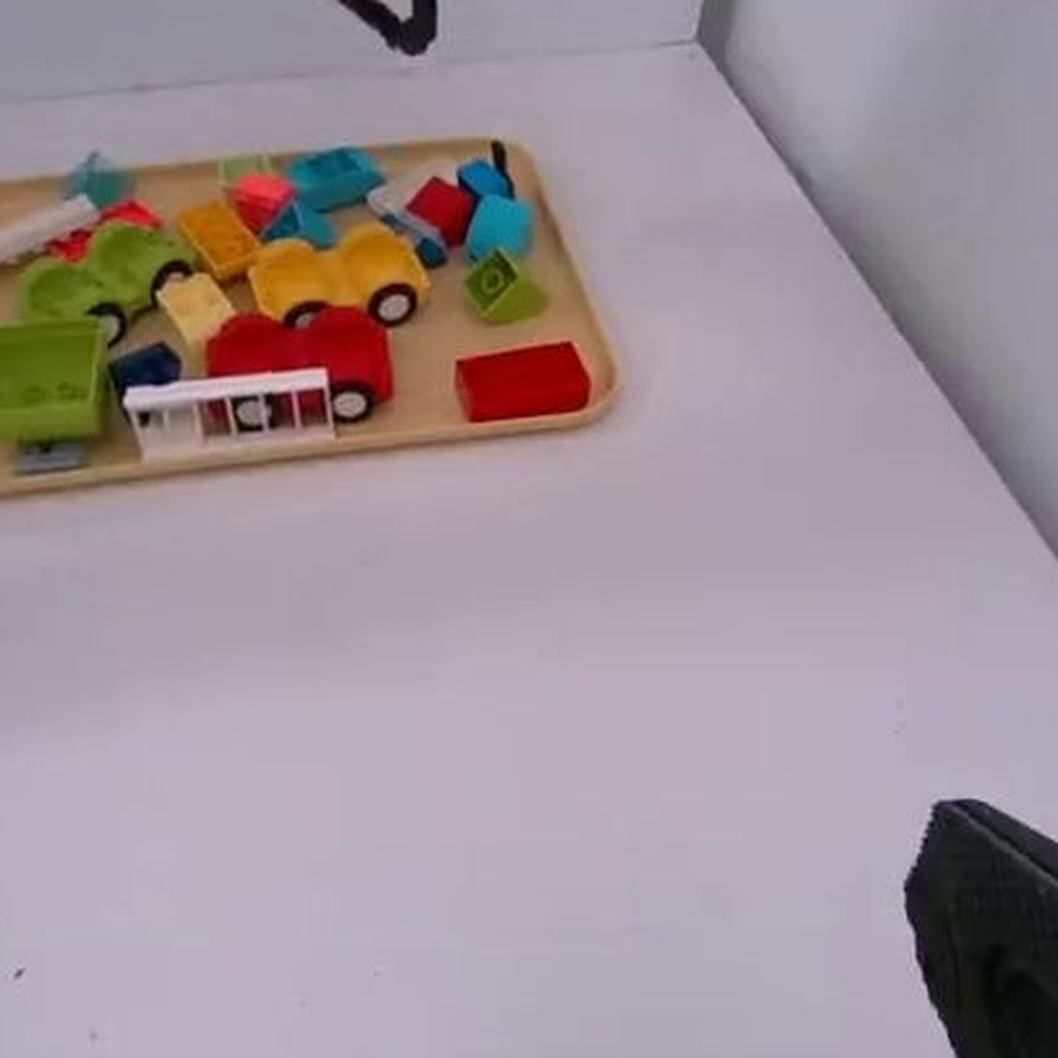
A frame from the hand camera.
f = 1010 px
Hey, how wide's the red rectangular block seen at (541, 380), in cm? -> Around 3.7 cm
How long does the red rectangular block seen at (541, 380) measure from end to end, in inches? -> Around 2.6 in
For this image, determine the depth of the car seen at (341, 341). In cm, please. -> Around 52.2 cm
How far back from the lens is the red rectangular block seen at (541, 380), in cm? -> Around 51.5 cm
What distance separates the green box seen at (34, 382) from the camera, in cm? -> Around 50.4 cm
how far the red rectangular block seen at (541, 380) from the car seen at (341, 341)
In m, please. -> Around 0.105 m
